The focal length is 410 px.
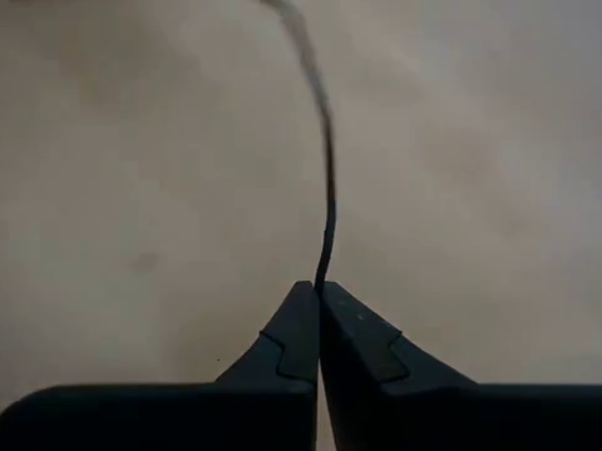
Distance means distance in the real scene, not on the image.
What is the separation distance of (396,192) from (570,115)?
0.10m

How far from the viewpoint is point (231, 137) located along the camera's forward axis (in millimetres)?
167

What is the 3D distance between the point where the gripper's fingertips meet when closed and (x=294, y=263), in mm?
48

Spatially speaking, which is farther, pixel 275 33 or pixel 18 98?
pixel 275 33

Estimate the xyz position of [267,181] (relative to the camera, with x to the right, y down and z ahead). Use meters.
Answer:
(-0.014, -0.018, 0.164)

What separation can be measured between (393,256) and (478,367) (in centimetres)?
5.3

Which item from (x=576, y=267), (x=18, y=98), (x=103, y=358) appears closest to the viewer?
(x=103, y=358)

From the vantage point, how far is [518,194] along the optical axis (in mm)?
184

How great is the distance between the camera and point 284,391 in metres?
0.04

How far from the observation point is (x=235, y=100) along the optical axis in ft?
0.56

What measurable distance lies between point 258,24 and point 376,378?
0.17 metres

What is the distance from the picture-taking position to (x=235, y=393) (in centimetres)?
3.5

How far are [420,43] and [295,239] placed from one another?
0.386 feet

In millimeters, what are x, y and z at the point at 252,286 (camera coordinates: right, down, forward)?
(-18, 23, 151)

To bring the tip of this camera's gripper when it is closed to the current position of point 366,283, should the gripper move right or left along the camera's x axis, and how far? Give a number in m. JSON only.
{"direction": "right", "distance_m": 0.020}

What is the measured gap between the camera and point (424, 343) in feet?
0.52

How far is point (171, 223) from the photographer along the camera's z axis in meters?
0.15

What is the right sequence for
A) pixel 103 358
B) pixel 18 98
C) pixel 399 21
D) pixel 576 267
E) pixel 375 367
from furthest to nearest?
pixel 399 21 → pixel 576 267 → pixel 18 98 → pixel 103 358 → pixel 375 367

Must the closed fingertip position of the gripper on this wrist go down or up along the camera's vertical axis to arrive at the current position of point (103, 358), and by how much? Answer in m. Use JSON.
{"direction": "down", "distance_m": 0.026}

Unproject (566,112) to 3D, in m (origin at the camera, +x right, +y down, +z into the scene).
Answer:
(0.128, -0.055, 0.203)

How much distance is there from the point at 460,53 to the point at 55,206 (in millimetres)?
193

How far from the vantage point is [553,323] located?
169 mm

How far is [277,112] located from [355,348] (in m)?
0.13

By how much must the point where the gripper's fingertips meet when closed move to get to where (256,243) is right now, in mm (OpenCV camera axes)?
(-23, -12, 47)

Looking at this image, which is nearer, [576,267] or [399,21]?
[576,267]

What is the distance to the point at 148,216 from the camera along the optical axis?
0.15 meters

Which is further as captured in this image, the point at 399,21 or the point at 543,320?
the point at 399,21
